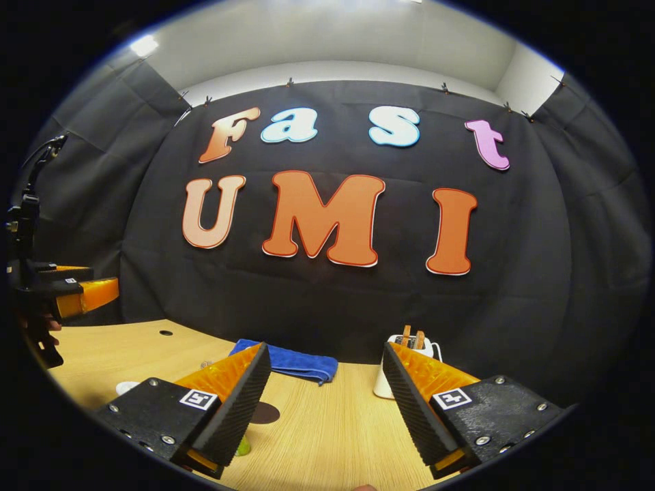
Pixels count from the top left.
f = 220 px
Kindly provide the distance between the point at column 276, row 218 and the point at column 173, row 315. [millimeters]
about 614 mm
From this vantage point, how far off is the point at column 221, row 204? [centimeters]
about 67.4 cm
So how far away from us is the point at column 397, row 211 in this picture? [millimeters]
about 591 mm
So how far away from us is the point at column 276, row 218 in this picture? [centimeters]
about 63.4 cm
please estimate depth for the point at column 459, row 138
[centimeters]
about 58.2 cm
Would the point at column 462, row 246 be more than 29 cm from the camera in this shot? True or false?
true
